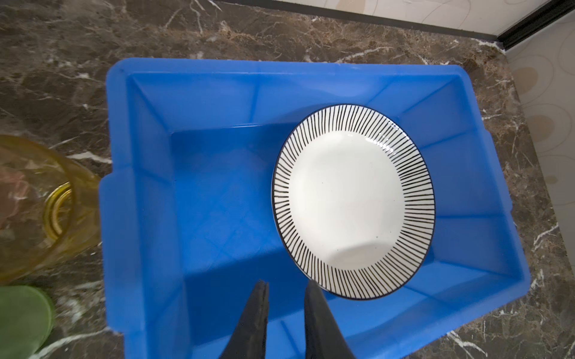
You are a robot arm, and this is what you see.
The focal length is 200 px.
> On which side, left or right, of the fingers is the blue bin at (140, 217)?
Looks like left.
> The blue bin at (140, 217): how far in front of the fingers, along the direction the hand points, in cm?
Approximately 4.8 cm.
